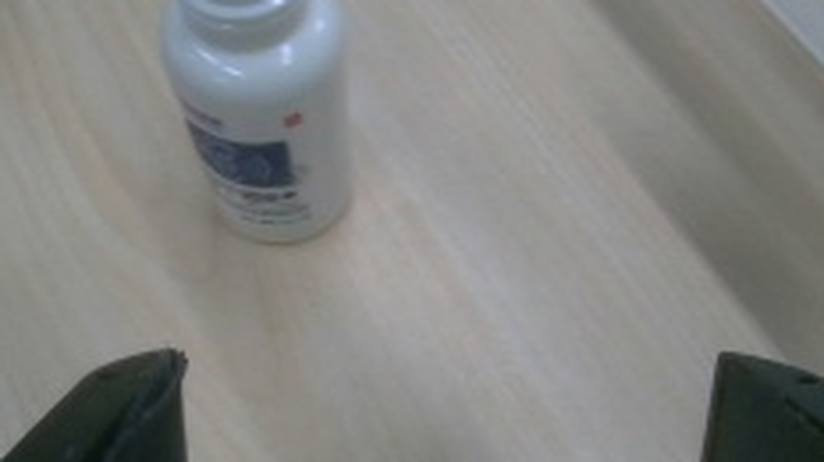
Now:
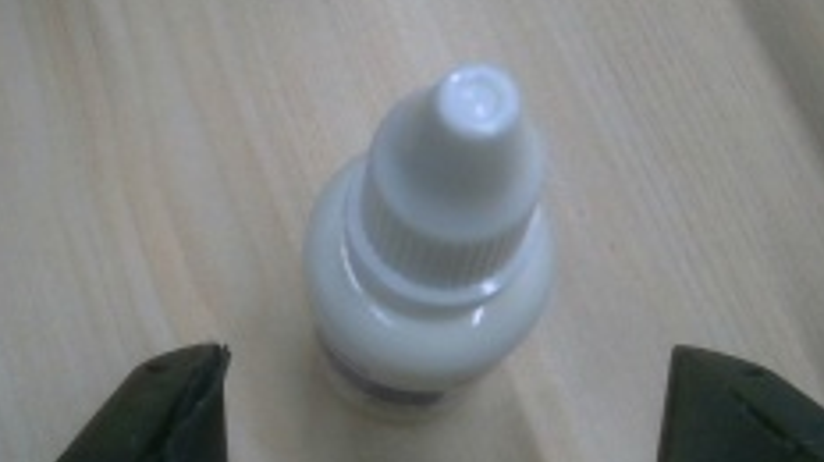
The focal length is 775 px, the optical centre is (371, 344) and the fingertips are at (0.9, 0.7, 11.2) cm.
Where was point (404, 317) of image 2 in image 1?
[229, 49]
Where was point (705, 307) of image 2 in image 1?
[525, 126]
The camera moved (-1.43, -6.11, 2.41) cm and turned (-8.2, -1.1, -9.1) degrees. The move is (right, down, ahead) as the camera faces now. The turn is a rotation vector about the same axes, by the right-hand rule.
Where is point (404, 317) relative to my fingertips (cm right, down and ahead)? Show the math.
Same point in image 1: (229, 49)
Lens distortion: small
With the camera's turn undone = (229, 49) rotated by (8.2, 1.1, 9.1) degrees = (296, -104)
Shift in y = -104 - 317 = -421 px
Pixels from centre = -104 - 344 = -448 px
Depth = (focal length * move down - pixels from centre * move ahead) / shift = (775 * (-6.11) - (-448) * 2.41) / (-421) = (-4735.25 - (-1079.68)) / (-421) = -3655.57 / (-421) = 8.7 cm
Right of the camera = (x - centre x) * depth / focal length = (404 - 371) * 8.7 / 775 = 0.4 cm
Down from the camera = (y - centre y) * depth / focal length = (317 - 344) * 8.7 / 775 = -0.3 cm
Offset = (right, down, depth) - fingertips = (0.4, -0.3, 8.7) - (0.9, 0.7, 11.2) = (-0.5, -1.0, -2.5) cm
Between the fingers? maybe
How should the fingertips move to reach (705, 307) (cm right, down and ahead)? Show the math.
Same point in image 1: (525, 126)
Lens distortion: small
With the camera's turn undone = (525, 126) rotated by (8.2, 1.1, 9.1) degrees = (592, 30)
Shift in y = 30 - 307 = -277 px
Pixels from centre = 30 - 344 = -314 px
Depth = (focal length * move down - pixels from centre * move ahead) / shift = (775 * (-6.11) - (-314) * 2.41) / (-277) = (-4735.25 - (-756.74)) / (-277) = -3978.51 / (-277) = 14.4 cm
Right of the camera = (x - centre x) * depth / focal length = (705 - 371) * 14.4 / 775 = 6.2 cm
Down from the camera = (y - centre y) * depth / focal length = (307 - 344) * 14.4 / 775 = -0.7 cm
Offset = (right, down, depth) - fingertips = (6.2, -0.7, 14.4) - (0.9, 0.7, 11.2) = (5.3, -1.4, 3.2) cm
Between the fingers? no
